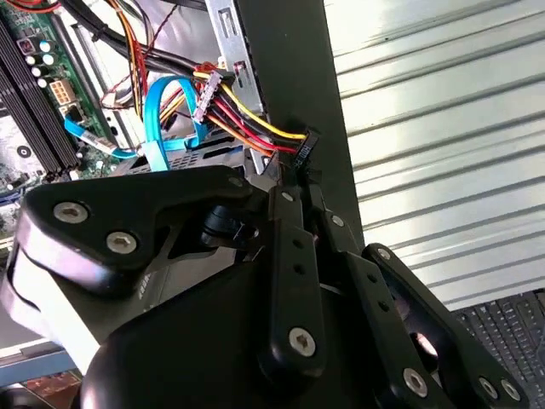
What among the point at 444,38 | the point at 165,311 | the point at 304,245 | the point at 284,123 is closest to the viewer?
the point at 165,311

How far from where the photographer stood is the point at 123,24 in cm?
24.2

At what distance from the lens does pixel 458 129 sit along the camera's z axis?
1.171 ft

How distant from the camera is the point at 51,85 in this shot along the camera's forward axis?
0.283 metres

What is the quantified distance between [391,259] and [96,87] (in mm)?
302

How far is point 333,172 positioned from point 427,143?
0.758 feet

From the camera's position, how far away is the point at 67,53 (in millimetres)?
288

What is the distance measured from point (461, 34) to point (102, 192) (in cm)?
35.7

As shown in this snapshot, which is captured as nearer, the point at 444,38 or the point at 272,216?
the point at 272,216

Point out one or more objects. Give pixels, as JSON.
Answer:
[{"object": "coloured cables", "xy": [243, 106]}]

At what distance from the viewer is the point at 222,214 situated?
10.8 centimetres

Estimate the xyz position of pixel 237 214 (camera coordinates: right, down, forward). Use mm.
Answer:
(-11, 4, 111)

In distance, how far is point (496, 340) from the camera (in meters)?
0.622

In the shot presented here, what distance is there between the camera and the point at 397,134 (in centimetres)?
35.5

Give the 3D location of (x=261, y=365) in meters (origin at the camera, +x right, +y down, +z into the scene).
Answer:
(-0.002, 0.031, 0.063)

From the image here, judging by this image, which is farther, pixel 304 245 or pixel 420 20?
pixel 420 20

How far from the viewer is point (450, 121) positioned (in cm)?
35.2

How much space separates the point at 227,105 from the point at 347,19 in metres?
0.205
